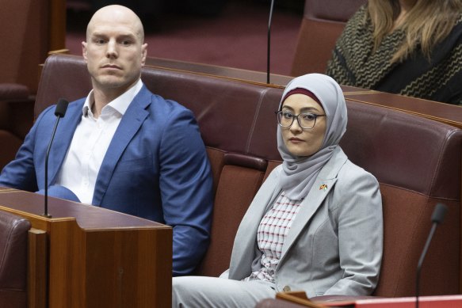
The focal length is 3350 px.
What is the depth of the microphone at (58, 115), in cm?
853.6
